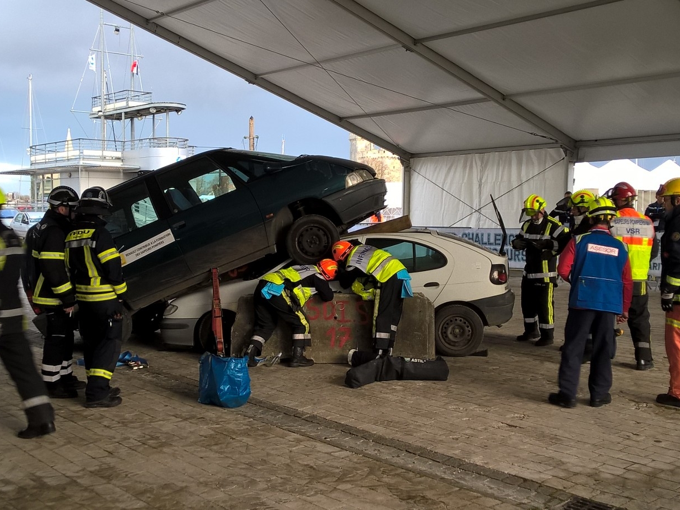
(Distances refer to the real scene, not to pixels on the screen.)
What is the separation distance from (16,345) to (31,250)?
3276 millimetres

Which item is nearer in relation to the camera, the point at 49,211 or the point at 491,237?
the point at 49,211

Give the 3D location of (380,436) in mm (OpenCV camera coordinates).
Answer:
(304, 1360, 5151)

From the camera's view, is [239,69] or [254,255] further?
[239,69]

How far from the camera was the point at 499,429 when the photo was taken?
5.38 m

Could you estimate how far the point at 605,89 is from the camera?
528 inches

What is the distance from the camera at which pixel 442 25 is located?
11903 millimetres

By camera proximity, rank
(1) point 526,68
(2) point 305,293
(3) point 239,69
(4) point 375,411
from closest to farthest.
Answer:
(4) point 375,411
(2) point 305,293
(1) point 526,68
(3) point 239,69

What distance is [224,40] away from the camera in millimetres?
14130

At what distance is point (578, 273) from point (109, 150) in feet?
114

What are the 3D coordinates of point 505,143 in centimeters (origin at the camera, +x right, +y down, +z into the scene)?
(423, -285, 1773)

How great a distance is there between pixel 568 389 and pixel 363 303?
94.9 inches

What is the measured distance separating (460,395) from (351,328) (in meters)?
1.64

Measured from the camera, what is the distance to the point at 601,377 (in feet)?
19.7

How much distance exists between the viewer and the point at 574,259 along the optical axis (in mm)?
6237

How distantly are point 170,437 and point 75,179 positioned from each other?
34853mm

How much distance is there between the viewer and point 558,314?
11.6 metres

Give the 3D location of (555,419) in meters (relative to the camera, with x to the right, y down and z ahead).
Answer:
(1.75, 1.34, 5.68)

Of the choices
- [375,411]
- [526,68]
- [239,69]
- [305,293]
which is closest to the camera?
[375,411]

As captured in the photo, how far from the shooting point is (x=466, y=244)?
8.25 metres

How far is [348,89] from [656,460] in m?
12.4

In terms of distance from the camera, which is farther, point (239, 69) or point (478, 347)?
point (239, 69)

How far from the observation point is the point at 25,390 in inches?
188
